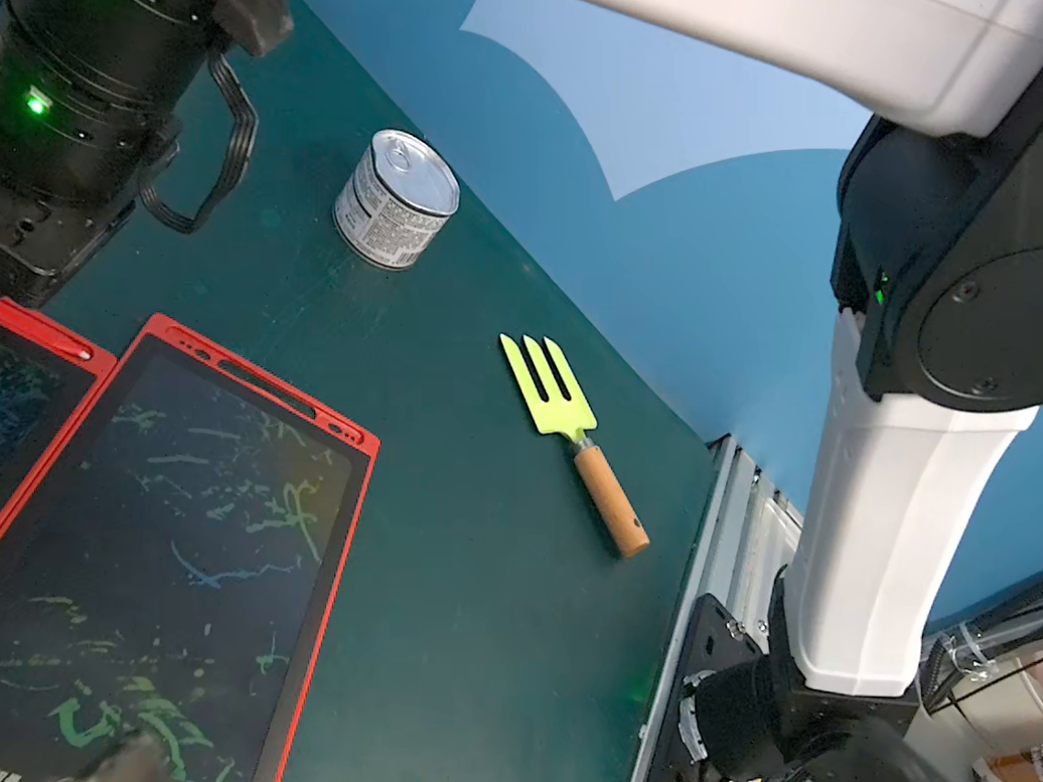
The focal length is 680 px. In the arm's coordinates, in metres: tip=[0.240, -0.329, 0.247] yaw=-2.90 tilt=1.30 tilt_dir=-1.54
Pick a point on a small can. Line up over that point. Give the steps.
Small can: at (400, 193)
Spot straight below the gripper: below the image
Error right in the image: about 0.034 m
Error up in the image: about 0.354 m
Image right, in the arm's axes = (cos(yaw), sin(yaw)) = (cos(-2.90), sin(-2.90)) = (-0.971, -0.239)
Image up, in the arm's axes = (-sin(yaw), cos(yaw)) = (0.239, -0.971)
Move = error right * image right + error up * image up = 0.034 * (-0.971, -0.239) + 0.354 * (0.239, -0.971) = (0.052, -0.352) m
Goal = tip + move = (0.240, -0.329) + (0.052, -0.352) = (0.292, -0.681) m
Length of the move = sqrt(0.052^2 + (-0.352)^2) = 0.356 m
Already lined up (within 0.02 m)? 0.356 >= 0.02, so no
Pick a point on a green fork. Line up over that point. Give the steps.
Green fork: at (561, 412)
Spot straight below the gripper: below the image
Error right in the image: about 0.214 m
Error up in the image: about 0.301 m
Image right, in the arm's axes = (cos(yaw), sin(yaw)) = (cos(-2.90), sin(-2.90)) = (-0.971, -0.239)
Image up, in the arm's axes = (-sin(yaw), cos(yaw)) = (0.239, -0.971)
Move = error right * image right + error up * image up = 0.214 * (-0.971, -0.239) + 0.301 * (0.239, -0.971) = (-0.136, -0.343) m
Goal = tip + move = (0.240, -0.329) + (-0.136, -0.343) = (0.104, -0.672) m
Length of the move = sqrt((-0.136)^2 + (-0.343)^2) = 0.369 m
Already lined up (within 0.02 m)? 0.369 >= 0.02, so no
